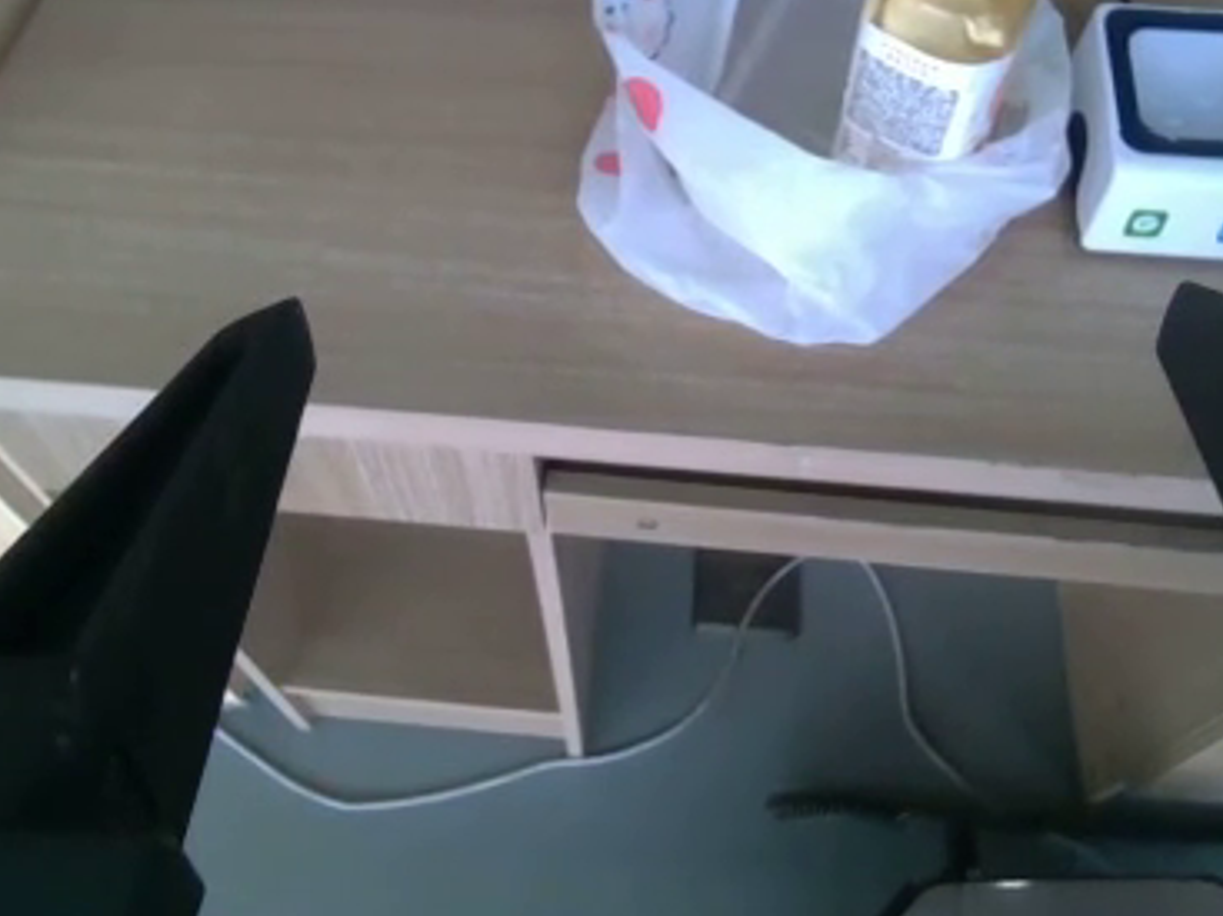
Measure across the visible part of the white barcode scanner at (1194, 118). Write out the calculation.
Real size ≈ 11.9 cm
Edge pixels: (1188, 255), (1199, 12)
Size in the image = √((1199 - 1188)² + (255 - 12)²) = 243 px
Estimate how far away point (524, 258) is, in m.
0.524
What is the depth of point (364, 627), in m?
1.024
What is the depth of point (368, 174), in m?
0.552
